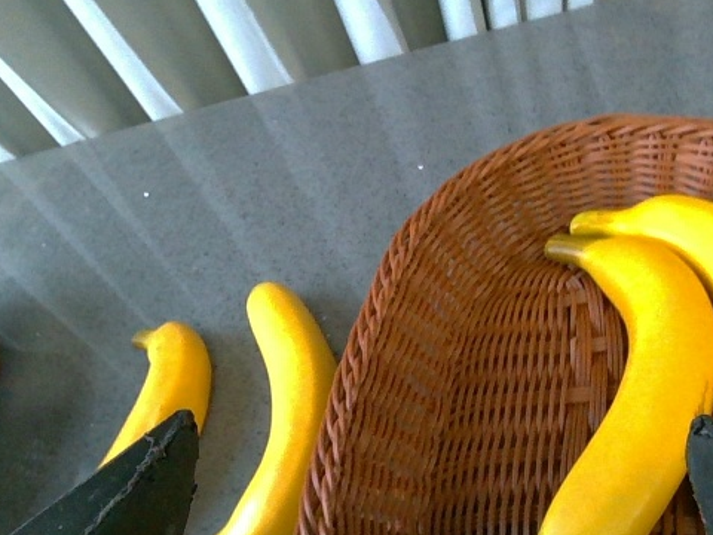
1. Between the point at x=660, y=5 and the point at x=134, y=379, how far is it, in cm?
54.1 centimeters
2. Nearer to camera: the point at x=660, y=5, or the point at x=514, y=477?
the point at x=514, y=477
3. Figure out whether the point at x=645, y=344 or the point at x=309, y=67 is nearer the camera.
the point at x=645, y=344
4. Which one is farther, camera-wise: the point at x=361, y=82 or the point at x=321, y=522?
the point at x=361, y=82
